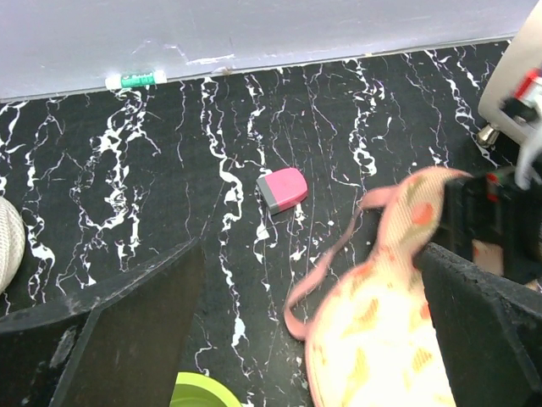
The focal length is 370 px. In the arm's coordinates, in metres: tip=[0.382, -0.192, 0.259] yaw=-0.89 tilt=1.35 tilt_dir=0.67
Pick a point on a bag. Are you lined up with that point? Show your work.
Bag: at (387, 331)
Where the gripper would land if lowered straight down: (304, 337)
Gap right in the picture ≈ 0.075 m
Gap up in the picture ≈ 0.001 m
Picture right, in the arm's axes = (cos(yaw), sin(yaw)) = (cos(-0.89), sin(-0.89)) = (0.629, -0.777)
Picture up, in the arm's axes = (-sin(yaw), cos(yaw)) = (0.777, 0.629)
Move = gap right × picture right + gap up × picture up = 0.075 × (0.629, -0.777) + 0.001 × (0.777, 0.629) = (0.048, -0.058) m
New position = tip + move = (0.382, -0.192) + (0.048, -0.058) = (0.430, -0.250) m
Length of the move = √(0.048² + (-0.058)²) = 0.075 m
Lined up (within 0.02 m)? 0.075 ≥ 0.02, so no
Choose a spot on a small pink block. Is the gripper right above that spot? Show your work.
Small pink block: at (283, 188)
Where the gripper would land if lowered straight down: (304, 337)
Gap right in the picture ≈ -0.029 m
Gap up in the picture ≈ 0.160 m
Picture right, in the arm's axes = (cos(yaw), sin(yaw)) = (cos(-0.89), sin(-0.89)) = (0.629, -0.777)
Picture up, in the arm's axes = (-sin(yaw), cos(yaw)) = (0.777, 0.629)
Move = gap right × picture right + gap up × picture up = -0.029 × (0.629, -0.777) + 0.160 × (0.777, 0.629) = (0.106, 0.123) m
New position = tip + move = (0.382, -0.192) + (0.106, 0.123) = (0.488, -0.069) m
Length of the move = √(0.106² + 0.123²) = 0.162 m
Lined up (within 0.02 m)? 0.162 ≥ 0.02, so no
